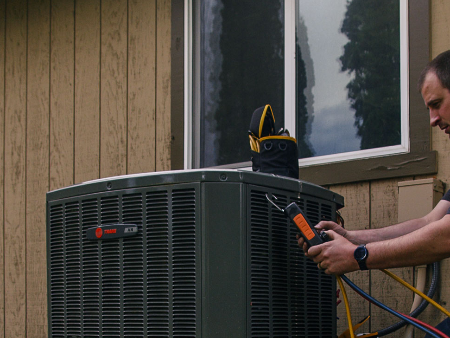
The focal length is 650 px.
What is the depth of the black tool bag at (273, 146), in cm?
264.1
